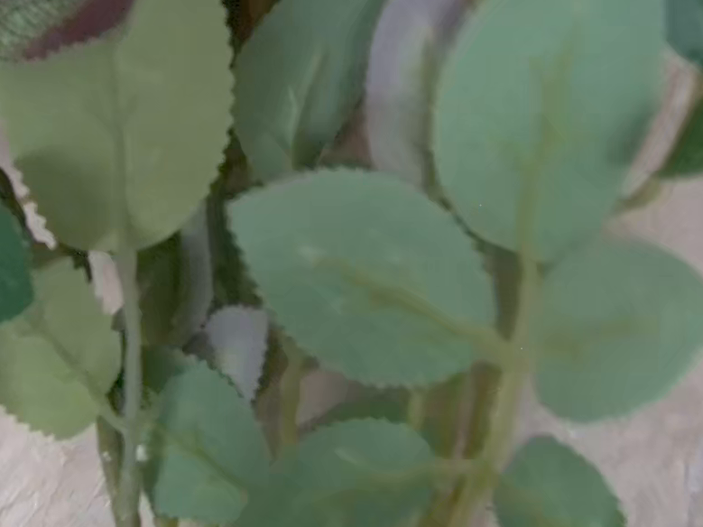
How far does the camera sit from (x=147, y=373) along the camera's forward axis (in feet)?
0.348

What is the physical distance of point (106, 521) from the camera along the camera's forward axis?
14.7 centimetres

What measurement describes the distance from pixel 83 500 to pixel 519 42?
0.139 m

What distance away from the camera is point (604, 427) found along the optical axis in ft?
0.439

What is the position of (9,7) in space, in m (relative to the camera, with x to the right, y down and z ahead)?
(-0.050, -0.034, 0.092)

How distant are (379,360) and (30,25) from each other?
71 mm

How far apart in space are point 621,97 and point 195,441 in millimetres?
88

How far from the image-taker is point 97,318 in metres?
0.098

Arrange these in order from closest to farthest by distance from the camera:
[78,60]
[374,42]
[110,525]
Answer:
[78,60], [374,42], [110,525]

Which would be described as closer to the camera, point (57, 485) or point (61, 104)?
point (61, 104)

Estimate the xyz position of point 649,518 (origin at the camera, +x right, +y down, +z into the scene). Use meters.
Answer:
(0.064, 0.051, 0.128)

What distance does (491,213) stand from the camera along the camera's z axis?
100 millimetres

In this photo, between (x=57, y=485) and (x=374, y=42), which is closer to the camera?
(x=374, y=42)

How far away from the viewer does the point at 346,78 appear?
0.126 meters

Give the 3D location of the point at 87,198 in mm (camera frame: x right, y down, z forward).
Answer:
(-43, -9, 98)

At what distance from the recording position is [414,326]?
0.099m

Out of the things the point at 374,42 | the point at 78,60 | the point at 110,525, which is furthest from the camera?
the point at 110,525

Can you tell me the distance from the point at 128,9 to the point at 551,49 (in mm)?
64

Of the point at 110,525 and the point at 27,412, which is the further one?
the point at 110,525

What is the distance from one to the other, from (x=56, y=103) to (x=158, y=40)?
0.060ft

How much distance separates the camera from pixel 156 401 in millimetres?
105

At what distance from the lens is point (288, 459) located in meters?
0.103

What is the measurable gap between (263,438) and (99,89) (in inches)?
2.35
